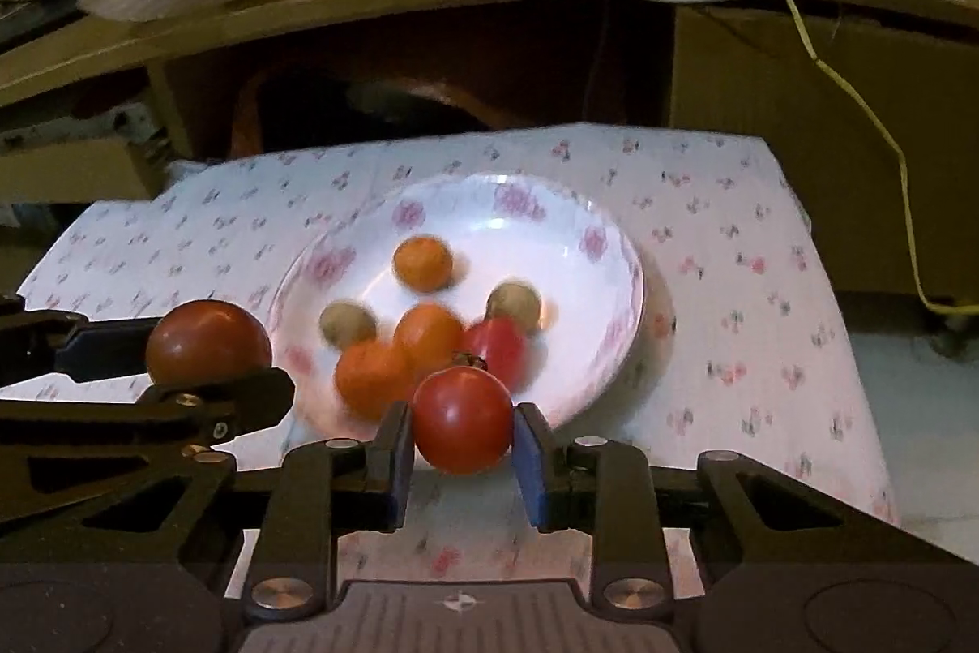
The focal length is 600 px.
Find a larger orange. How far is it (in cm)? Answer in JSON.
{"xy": [375, 375], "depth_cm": 24.7}
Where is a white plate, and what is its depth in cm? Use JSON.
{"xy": [523, 229], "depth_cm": 32.4}
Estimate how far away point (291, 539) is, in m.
0.07
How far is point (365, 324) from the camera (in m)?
0.28
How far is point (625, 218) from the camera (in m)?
0.34
